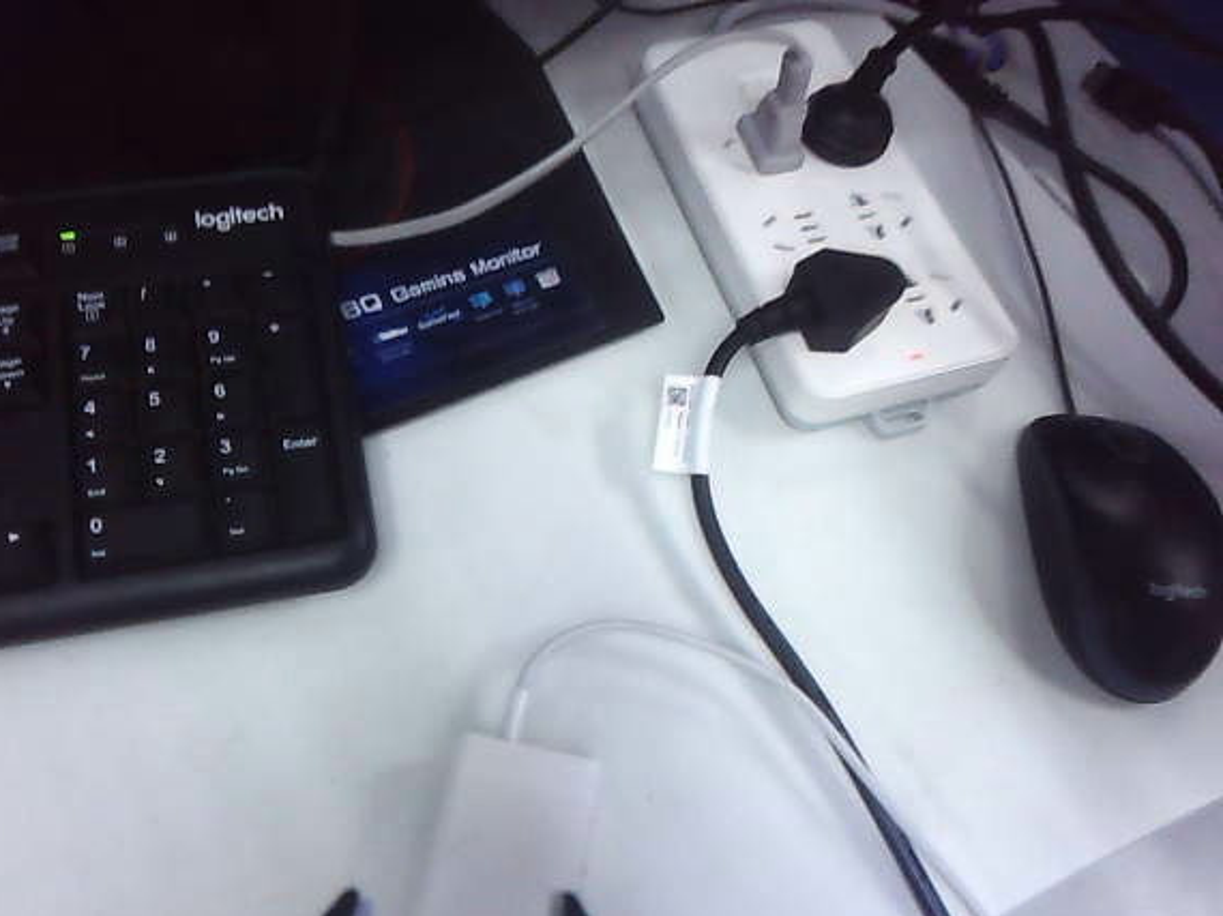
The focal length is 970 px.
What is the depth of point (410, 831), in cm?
29.7
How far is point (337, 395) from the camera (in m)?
0.314
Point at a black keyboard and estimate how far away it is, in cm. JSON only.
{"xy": [86, 408], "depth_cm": 30.1}
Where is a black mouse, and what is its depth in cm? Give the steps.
Location: (1129, 560)
Opposite edges: (1109, 419), (1150, 703)
Size in pixels = sqrt((1150 - 1109)^2 + (703 - 419)^2) = 287 px
True size: about 10.6 cm
Distance from the camera = focal length * true size / size in pixels = 970 * 10.6 / 287 = 35.8 cm
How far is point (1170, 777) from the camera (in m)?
0.332
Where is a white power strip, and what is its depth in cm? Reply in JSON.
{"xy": [859, 237], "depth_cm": 38.3}
